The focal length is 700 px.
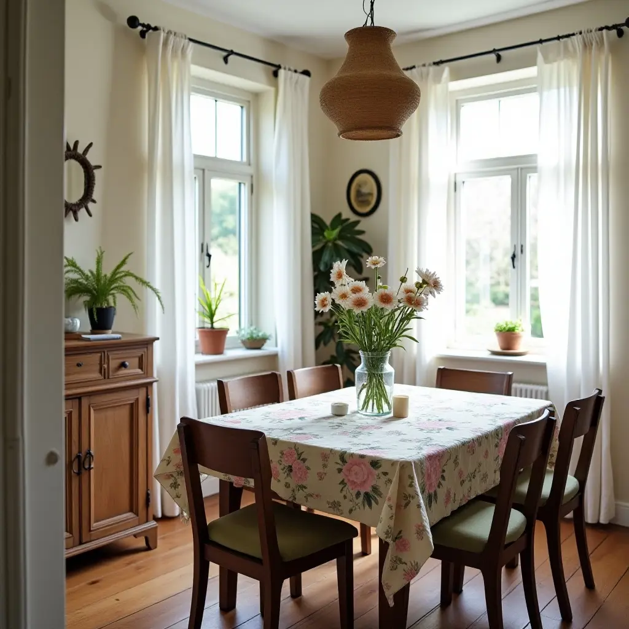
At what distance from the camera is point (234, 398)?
10.1 feet

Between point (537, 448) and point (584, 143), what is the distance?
2159 mm

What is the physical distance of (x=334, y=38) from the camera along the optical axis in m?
4.58

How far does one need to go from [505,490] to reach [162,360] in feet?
7.24

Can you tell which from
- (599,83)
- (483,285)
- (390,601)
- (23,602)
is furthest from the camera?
(483,285)

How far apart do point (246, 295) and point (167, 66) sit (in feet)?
5.25

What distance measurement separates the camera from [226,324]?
4688mm

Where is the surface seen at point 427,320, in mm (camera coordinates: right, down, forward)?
(707, 40, 4371)

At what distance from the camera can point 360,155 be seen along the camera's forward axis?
16.3 feet

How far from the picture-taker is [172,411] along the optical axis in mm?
3863

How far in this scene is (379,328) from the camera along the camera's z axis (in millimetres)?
2736

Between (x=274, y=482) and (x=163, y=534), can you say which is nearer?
(x=274, y=482)

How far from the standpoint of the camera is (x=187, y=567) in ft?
10.5

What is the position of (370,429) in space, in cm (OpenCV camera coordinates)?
(20, 42, 253)

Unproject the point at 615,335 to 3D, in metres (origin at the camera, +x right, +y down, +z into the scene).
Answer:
(1.65, 0.12, 3.82)

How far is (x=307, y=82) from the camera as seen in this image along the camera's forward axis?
15.4 feet

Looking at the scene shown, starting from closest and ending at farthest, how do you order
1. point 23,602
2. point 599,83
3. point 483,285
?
point 23,602
point 599,83
point 483,285

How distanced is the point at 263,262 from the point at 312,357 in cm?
74

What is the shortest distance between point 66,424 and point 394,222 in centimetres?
245

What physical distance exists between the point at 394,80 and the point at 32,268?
1.86m

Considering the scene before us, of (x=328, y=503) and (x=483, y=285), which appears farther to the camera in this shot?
(x=483, y=285)

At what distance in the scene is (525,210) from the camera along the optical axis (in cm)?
439

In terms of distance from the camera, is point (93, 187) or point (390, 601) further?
point (93, 187)
